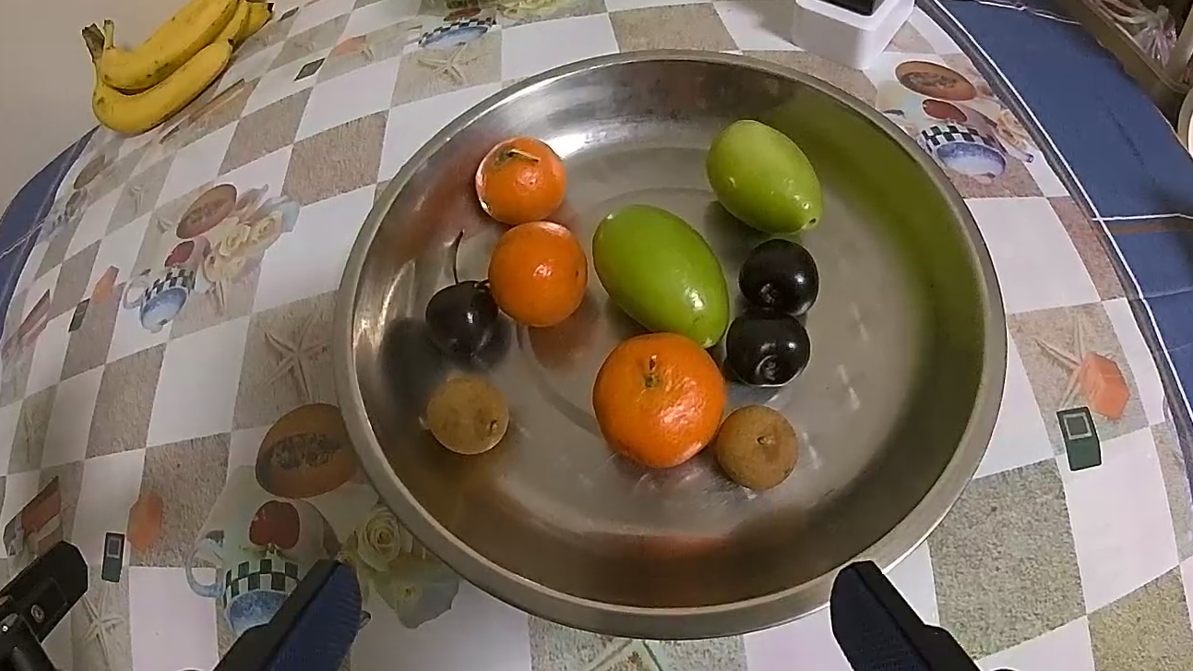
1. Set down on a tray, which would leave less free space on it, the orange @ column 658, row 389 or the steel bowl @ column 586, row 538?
the steel bowl
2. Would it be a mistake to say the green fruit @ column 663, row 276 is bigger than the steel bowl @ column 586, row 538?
yes
